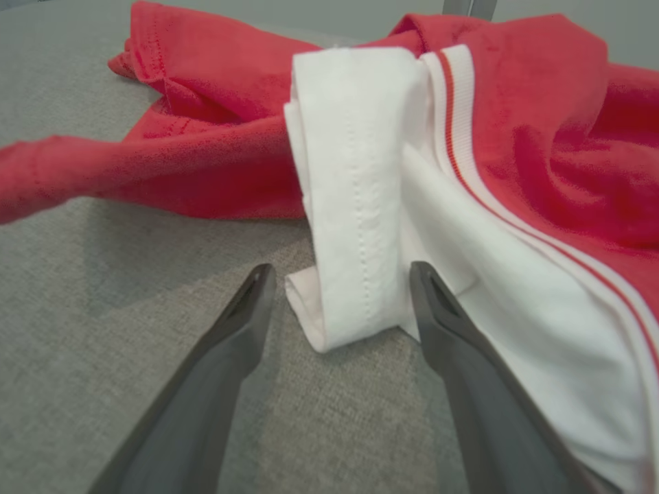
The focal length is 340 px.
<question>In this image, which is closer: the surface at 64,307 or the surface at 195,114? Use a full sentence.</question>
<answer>Checking the surface at 64,307 against the surface at 195,114, the one with less depth is the surface at 64,307.</answer>
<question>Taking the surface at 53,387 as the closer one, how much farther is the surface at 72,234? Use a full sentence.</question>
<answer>The front-to-back separation from the surface at 53,387 back to the surface at 72,234 is 40 mm.</answer>
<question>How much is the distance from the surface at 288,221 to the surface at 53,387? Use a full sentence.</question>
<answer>distance from the surface at 288,221 to the surface at 53,387 is roughly 103 mm</answer>
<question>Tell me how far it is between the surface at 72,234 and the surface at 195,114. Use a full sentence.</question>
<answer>The straight-line distance between the surface at 72,234 and the surface at 195,114 is 83 mm.</answer>
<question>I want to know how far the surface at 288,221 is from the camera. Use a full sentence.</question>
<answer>In camera coordinates, the surface at 288,221 has a depth of 150 mm.</answer>
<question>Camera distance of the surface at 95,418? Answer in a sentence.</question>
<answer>The distance between the camera and the surface at 95,418 comes out to 105 mm.</answer>
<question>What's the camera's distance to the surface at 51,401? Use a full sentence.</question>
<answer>From where the picture was taken, the surface at 51,401 is about 109 mm away.</answer>
